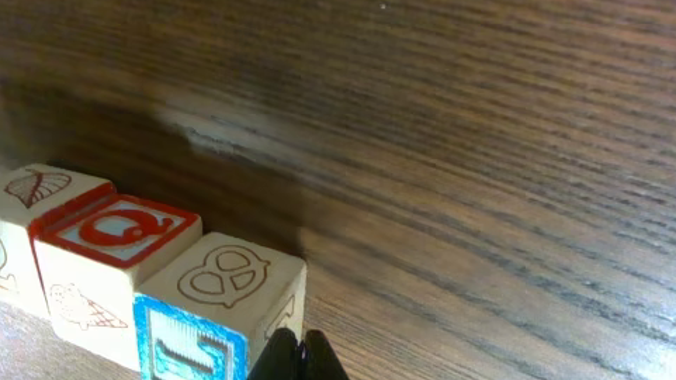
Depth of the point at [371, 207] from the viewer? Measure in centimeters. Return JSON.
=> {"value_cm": 10.4}
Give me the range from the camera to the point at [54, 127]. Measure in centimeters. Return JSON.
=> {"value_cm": 12.9}
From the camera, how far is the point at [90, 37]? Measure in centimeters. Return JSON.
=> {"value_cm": 11.2}
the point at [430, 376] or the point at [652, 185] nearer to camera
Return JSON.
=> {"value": "point at [652, 185]"}
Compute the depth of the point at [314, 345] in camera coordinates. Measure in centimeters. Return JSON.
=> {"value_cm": 8.2}
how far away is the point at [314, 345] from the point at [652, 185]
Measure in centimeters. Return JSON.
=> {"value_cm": 6.6}
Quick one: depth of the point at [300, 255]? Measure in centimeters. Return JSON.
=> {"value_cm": 11.5}
